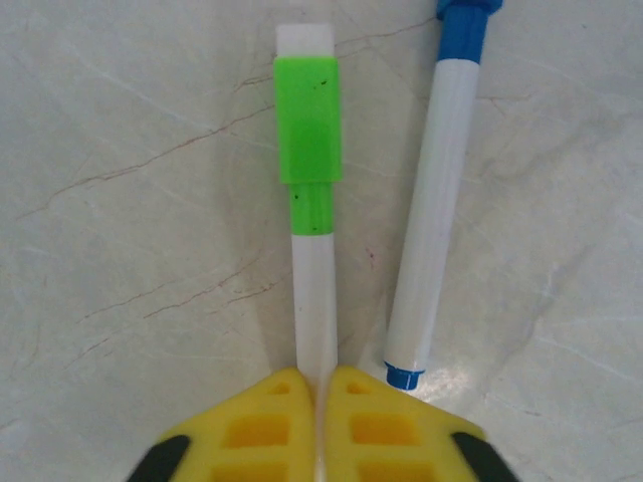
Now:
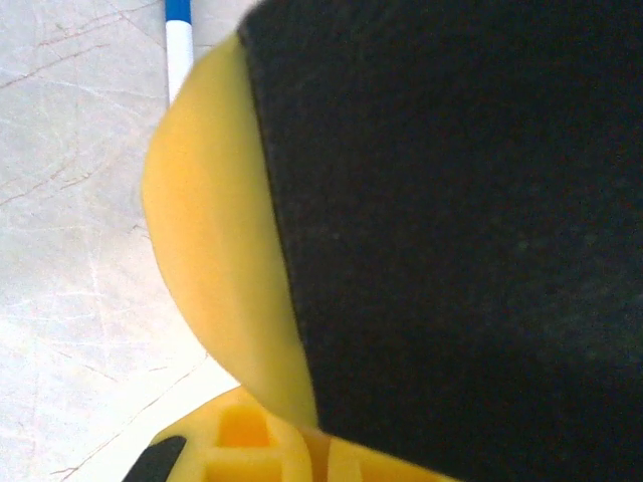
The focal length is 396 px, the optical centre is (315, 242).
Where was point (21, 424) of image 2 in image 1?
out of view
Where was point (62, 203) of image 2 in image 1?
[228, 324]
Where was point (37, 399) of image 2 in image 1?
out of view
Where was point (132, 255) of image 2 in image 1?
hidden
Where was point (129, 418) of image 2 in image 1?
out of view
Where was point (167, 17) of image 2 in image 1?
[445, 52]
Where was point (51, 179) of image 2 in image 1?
[220, 287]
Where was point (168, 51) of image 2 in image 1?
[433, 109]
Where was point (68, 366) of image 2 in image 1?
out of view
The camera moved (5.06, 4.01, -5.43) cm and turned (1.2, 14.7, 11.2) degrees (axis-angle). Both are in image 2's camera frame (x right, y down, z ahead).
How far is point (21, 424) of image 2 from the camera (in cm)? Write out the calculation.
In image 1: out of view, so can't triangulate
Depth by eye ≈ 13.7 cm
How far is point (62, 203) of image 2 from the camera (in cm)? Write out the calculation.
In image 1: (228, 324)
Lens distortion: small
Corrected for the turn = (228, 324) rotated by (-1.2, -14.7, -11.2) degrees = (133, 368)
Disparity in y = 368 - 203 = 165 px
Pixels from centre = 368 - 242 = 126 px
Depth = (focal length · move down - pixels from centre · move ahead) / disparity = (396 · 4.01 - 126 · (-5.43)) / 165 = (1587.96 - (-684.18)) / 165 = 2272.14 / 165 = 13.8 cm
